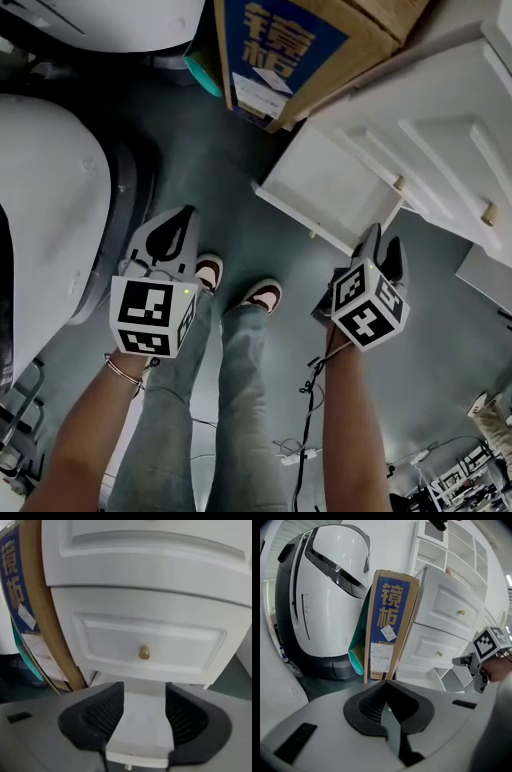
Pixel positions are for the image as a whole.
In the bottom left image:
I'm trying to figure out if the spot at pixel (55, 595) or the spot at pixel (197, 627) is closer to the camera. Which? Answer in a sentence. Answer: That's the spot at pixel (197, 627).
In three-dimensional space, how far apart are the spot at pixel (101, 562) and the spot at pixel (55, 595) (cm)? Tell me briefly. Answer: Estimated: 11.9 cm.
Range to the spot at pixel (101, 562) (cm)? Answer in a sentence. Answer: The camera is 12.3 cm from the spot at pixel (101, 562).
If I'm looking through this camera, how far away is the spot at pixel (53, 661) (cm)? Tell me briefly. Answer: 30.0 cm from the camera.
Looking at this photo, what's the depth of the spot at pixel (151, 576) (cm)? Tell me briefly. Answer: Roughly 11.9 cm.
